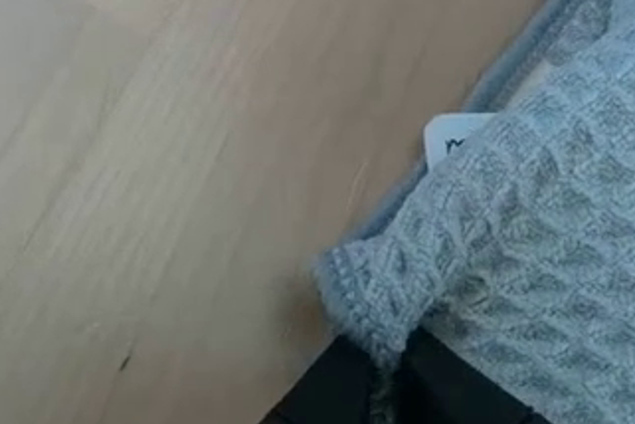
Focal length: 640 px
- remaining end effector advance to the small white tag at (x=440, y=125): 24 mm.
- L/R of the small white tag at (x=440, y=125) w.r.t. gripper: Right.
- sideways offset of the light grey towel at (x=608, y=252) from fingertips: 36 mm to the right.
